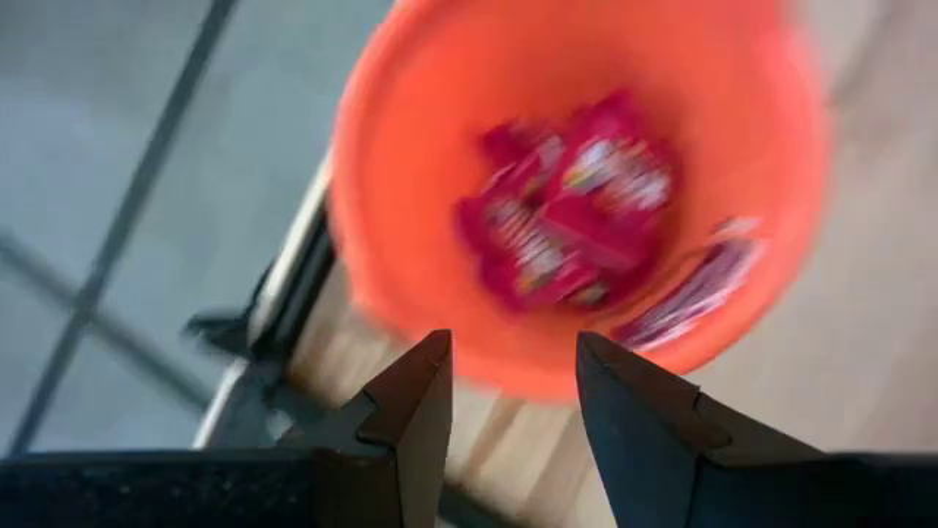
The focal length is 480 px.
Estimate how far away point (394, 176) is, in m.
0.205
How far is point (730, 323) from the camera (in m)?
0.148
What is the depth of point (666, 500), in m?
0.067
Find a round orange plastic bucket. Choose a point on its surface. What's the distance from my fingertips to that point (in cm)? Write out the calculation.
Where the fingertips would meet: pixel (517, 351), depth ≈ 11.0 cm
Round orange plastic bucket: pixel (474, 63), depth ≈ 21.0 cm
Forward = object depth - fingertip depth = 21.0 - 11.0 = 10.0 cm
Right of the fingertips ≈ -1.0 cm
Down from the fingertips ≈ -11.0 cm
Straight-line distance = √(forward² + right² + down²) = √(10.0² + (-1.0)² + (-11.0)²) = 14.9 cm
